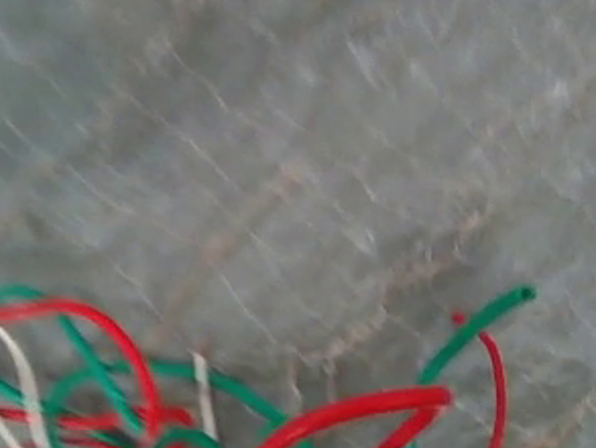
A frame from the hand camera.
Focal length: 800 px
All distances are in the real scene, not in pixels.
the spot at (x=121, y=66)–the spot at (x=31, y=235) distance - 5.1 cm.
the spot at (x=468, y=94) observed depth - 19.0 cm.
the spot at (x=121, y=66) z distance from camera - 20.5 cm.
depth of the spot at (x=517, y=245) - 18.6 cm.
the spot at (x=47, y=35) z distance from camera - 20.9 cm.
